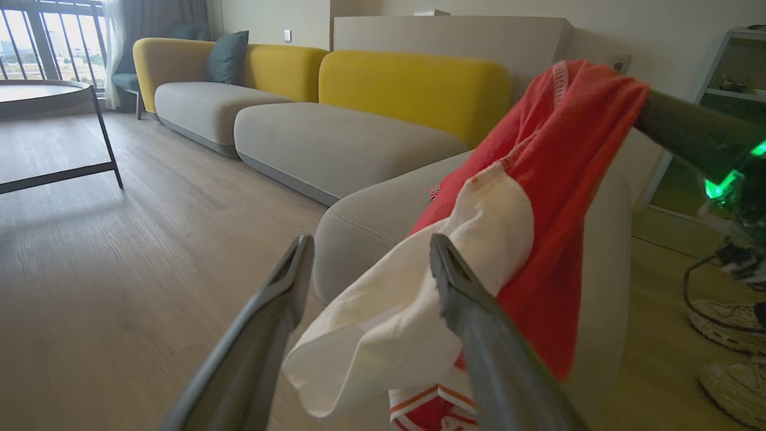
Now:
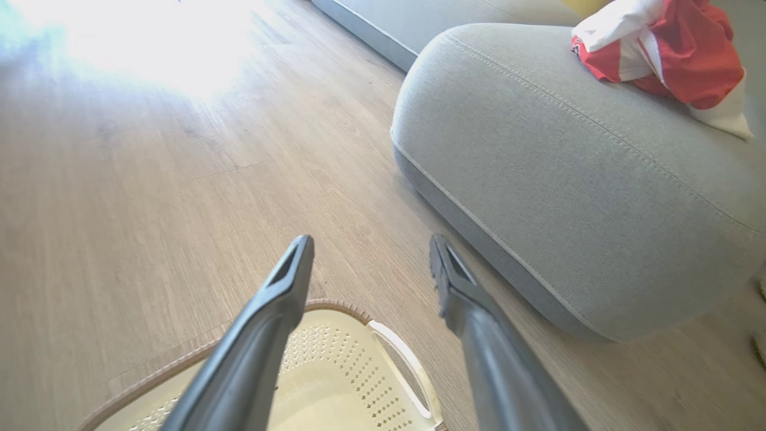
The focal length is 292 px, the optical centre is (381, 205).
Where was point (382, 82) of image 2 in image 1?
[312, 222]
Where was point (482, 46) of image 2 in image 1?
[358, 217]
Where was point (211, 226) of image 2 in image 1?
[147, 429]
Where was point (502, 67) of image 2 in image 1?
[374, 234]
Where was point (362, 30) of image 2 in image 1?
[290, 181]
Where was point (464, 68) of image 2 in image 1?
[348, 237]
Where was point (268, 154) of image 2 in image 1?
[204, 330]
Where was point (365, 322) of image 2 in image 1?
out of view
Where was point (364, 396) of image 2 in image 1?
out of view
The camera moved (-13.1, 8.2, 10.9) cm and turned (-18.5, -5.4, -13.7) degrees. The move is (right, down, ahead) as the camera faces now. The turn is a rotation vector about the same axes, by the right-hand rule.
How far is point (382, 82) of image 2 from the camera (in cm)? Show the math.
Same point in image 1: (312, 222)
Lens distortion: small
Without the rotation = (312, 222) rotated by (18.5, 5.4, 13.7) degrees = (348, 113)
Disparity in x = 348 - 382 = -34 px
Pixels from centre = 348 - 381 = -33 px
Depth = (focal length * move right - pixels from centre * move ahead) / disparity = (292 * (-13.1) - (-33) * 10.9) / (-34) = (-3825.2 - (-359.7)) / (-34) = -3465.5 / (-34) = 101.9 cm
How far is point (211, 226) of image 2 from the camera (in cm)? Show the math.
Same point in image 1: (147, 429)
Lens distortion: too large to triangulate
Depth by eye: about 51.8 cm
